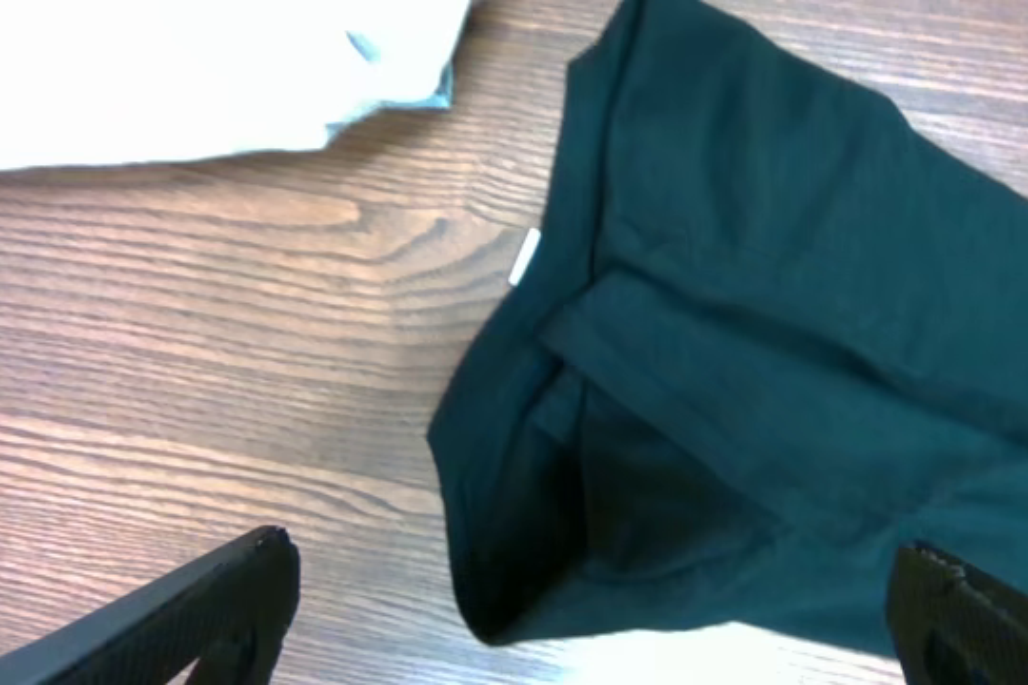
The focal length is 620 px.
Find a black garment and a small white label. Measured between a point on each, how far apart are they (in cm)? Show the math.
Black garment: pixel (815, 362), depth ≈ 27.4 cm
Small white label: pixel (532, 234), depth ≈ 27.9 cm
Difference across the image ≈ 13.9 cm
Depth difference = 27.9 - 27.4 = 0.5 cm
Distance = √(difference across the image² + depth difference²) = √(13.9² + 0.5²) = 13.9 cm
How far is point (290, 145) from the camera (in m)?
0.216
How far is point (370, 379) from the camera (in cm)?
28.1
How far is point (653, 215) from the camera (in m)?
0.271
